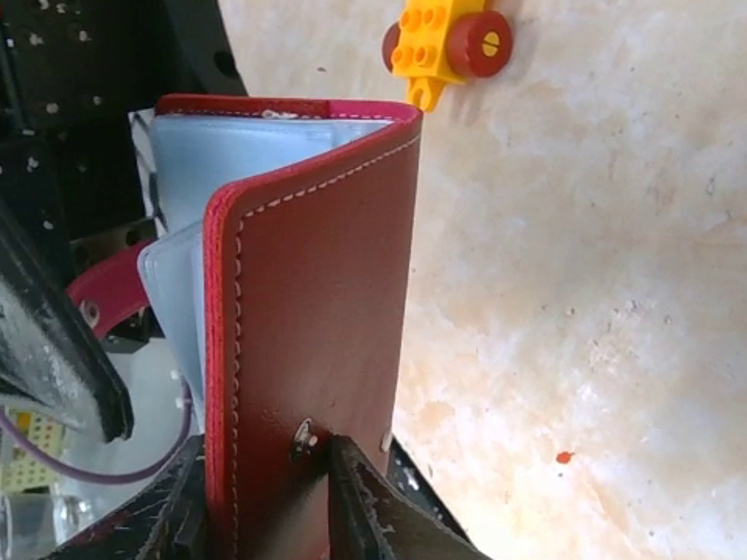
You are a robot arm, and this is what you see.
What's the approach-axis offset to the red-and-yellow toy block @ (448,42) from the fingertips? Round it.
8 in
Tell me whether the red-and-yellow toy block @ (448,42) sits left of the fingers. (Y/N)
N
